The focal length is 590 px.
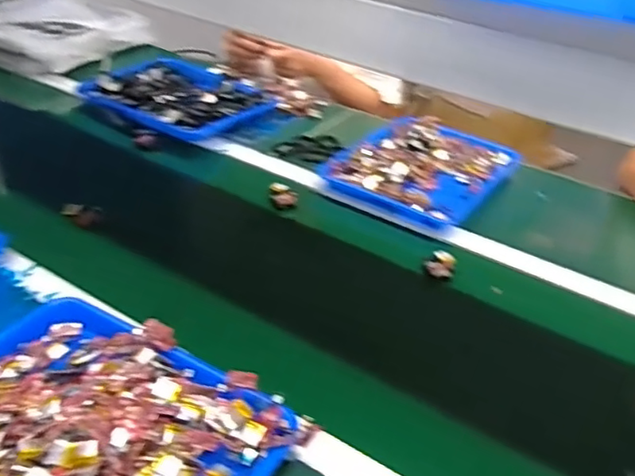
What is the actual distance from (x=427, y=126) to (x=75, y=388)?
77.2 cm

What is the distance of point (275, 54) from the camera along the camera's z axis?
1.192 meters

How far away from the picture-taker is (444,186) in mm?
975

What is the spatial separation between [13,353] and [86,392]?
123 mm

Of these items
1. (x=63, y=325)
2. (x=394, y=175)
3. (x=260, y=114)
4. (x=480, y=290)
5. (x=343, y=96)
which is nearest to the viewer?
(x=63, y=325)

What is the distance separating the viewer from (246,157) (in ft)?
3.326

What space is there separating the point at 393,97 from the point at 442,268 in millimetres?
645

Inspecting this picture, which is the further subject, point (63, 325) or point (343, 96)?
point (343, 96)

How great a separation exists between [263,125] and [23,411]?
0.699 metres

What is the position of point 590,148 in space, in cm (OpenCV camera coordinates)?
(108.6, -34.9, 239.2)

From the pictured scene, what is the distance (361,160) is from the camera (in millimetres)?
982

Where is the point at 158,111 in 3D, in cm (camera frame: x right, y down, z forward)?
(-28.2, -22.1, 108.8)

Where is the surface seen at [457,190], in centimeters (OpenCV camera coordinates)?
(22.7, -7.5, 97.0)

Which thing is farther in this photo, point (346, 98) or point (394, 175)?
point (346, 98)

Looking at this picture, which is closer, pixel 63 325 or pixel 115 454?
pixel 115 454

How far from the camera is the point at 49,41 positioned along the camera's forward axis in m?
1.244

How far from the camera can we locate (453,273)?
0.792 m

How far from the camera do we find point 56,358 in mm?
611

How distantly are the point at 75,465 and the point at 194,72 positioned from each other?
0.935 meters

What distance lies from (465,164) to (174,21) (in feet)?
4.522

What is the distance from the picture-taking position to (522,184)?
106.5cm

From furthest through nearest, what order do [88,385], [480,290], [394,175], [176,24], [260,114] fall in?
[176,24], [260,114], [394,175], [480,290], [88,385]

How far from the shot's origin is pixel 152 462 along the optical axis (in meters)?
0.502
